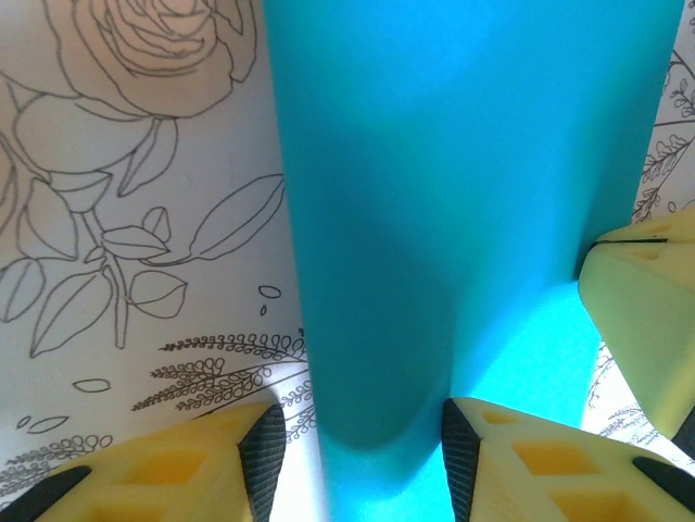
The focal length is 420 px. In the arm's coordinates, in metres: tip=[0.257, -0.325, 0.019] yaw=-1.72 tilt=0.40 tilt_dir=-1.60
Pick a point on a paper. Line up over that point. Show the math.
Paper: pixel (150, 318)
Where the gripper would land: (354, 408)
Offset right in the picture ≈ -0.037 m
Offset up in the picture ≈ 0.032 m
Picture right, in the arm's axes = (cos(yaw), sin(yaw)) = (cos(-1.72), sin(-1.72)) = (-0.149, -0.989)
Picture up, in the arm's axes = (-sin(yaw), cos(yaw)) = (0.989, -0.149)
Move = offset right × picture right + offset up × picture up = -0.037 × (-0.149, -0.989) + 0.032 × (0.989, -0.149) = (0.037, 0.032) m
New position = tip + move = (0.257, -0.325) + (0.037, 0.032) = (0.294, -0.293) m
Length of the move = √(0.037² + 0.032²) = 0.049 m
Lined up to begin with (within 0.02 m)? 0.049 ≥ 0.02, so no
